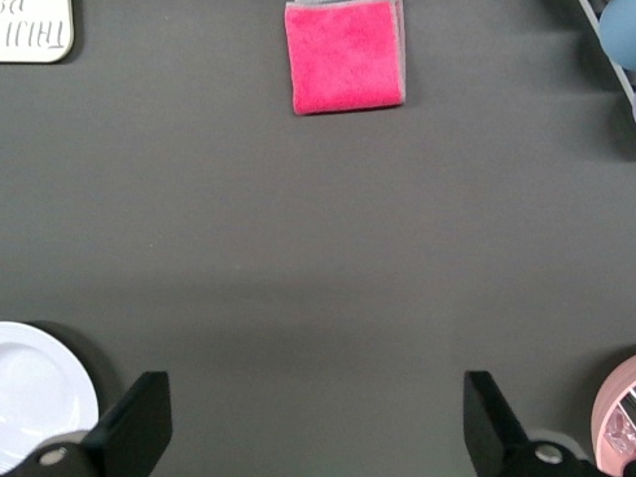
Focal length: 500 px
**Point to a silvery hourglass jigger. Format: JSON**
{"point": null}

**What's the camera depth reading for the surface at column 158, row 331 (cm)? Format: JSON**
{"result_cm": 65.3}

**Range to the plate (cm)? Format: JSON**
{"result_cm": 70.1}

